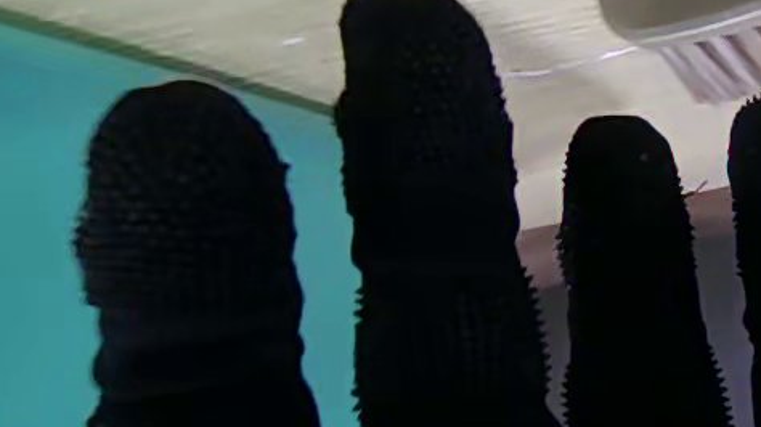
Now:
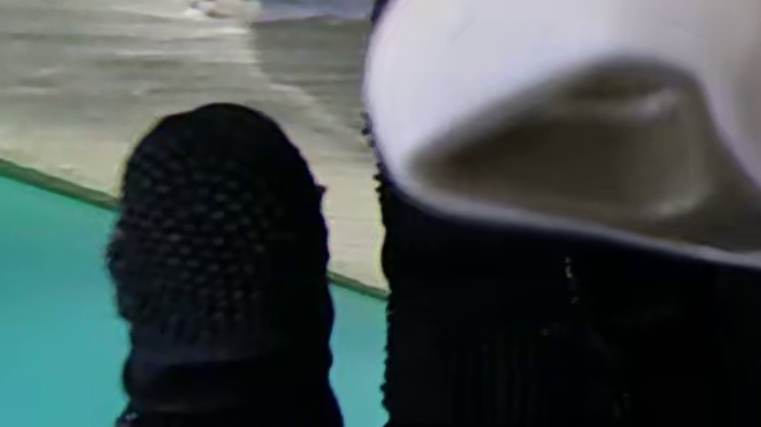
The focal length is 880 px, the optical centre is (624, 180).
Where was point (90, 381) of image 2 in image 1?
hidden
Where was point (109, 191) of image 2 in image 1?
[118, 33]
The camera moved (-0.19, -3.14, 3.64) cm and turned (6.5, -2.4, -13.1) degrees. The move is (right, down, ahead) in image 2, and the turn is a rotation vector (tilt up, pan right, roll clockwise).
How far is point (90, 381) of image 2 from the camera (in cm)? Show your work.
In image 1: hidden, so can't triangulate
Depth ≈ 13.4 cm
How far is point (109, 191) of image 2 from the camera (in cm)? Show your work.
In image 1: (118, 33)
Lens distortion: small
Corrected for the turn = (118, 33) rotated by (-6.5, 2.4, 13.1) degrees = (208, 34)
Disparity in y = 34 - 191 = -157 px
Pixels from centre = 34 - 180 = -146 px
Depth = (focal length × move down - pixels from centre × move ahead) / disparity = (880 × (-3.14) - (-146) × 3.64) / (-157) = (-2763.2 - (-531.44)) / (-157) = -2231.76 / (-157) = 14.2 cm
